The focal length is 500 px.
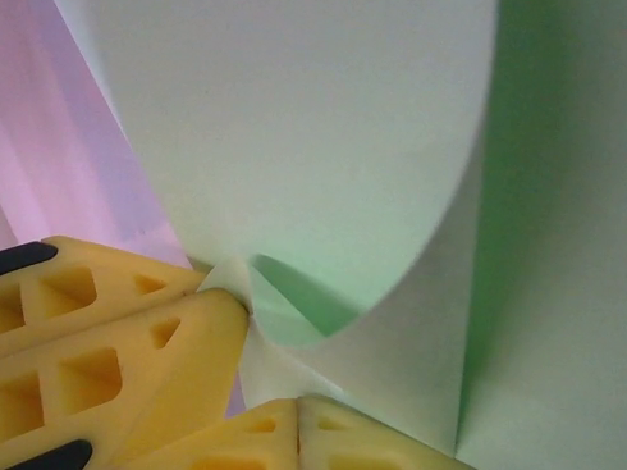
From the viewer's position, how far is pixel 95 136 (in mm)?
143

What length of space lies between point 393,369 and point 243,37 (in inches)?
2.00

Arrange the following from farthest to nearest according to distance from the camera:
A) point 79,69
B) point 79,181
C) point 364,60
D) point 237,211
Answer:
1. point 79,181
2. point 79,69
3. point 237,211
4. point 364,60

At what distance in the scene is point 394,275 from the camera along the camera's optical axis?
0.220 feet

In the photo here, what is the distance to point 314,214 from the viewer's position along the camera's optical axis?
0.073 m

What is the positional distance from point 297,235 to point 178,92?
3.2cm

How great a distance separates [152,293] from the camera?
9.6 centimetres

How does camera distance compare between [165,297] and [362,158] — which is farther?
[165,297]

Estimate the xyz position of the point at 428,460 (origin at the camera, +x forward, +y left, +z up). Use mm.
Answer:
(68, -16, -31)

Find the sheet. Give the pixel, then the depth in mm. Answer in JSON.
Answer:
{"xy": [307, 105], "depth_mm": 66}

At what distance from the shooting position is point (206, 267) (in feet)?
0.336

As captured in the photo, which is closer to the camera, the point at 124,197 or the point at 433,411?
the point at 433,411

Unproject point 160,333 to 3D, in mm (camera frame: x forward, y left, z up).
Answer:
(92, 28, -18)

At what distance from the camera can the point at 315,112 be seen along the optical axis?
0.216ft

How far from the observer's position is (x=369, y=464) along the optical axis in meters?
0.072

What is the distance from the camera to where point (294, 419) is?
0.080 metres

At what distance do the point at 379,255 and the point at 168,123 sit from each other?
0.047 meters

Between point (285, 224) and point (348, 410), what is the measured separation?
3.3cm
